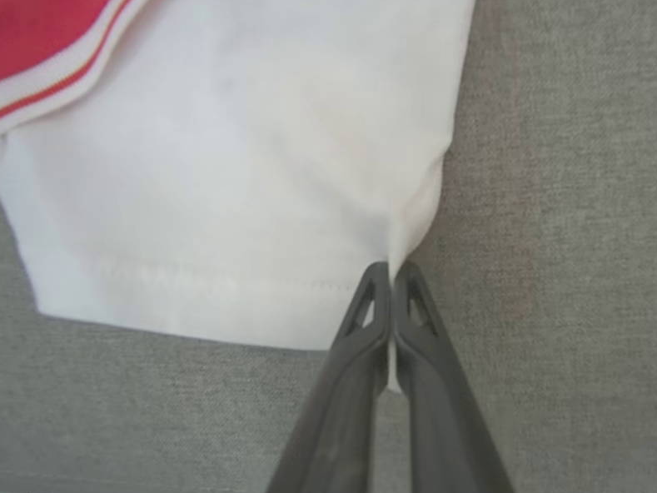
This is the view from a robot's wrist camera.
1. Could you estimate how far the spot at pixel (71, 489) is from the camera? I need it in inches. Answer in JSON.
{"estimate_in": 5.9}
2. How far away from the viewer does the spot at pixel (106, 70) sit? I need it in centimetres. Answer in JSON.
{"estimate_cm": 12.1}
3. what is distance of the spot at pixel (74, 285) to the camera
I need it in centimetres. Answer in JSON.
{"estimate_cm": 13.1}
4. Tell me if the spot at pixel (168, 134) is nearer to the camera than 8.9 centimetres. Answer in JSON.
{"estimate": false}
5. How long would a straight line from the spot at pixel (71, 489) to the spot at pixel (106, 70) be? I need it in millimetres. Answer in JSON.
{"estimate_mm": 134}
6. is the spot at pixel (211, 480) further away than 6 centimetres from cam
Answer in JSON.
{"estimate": true}
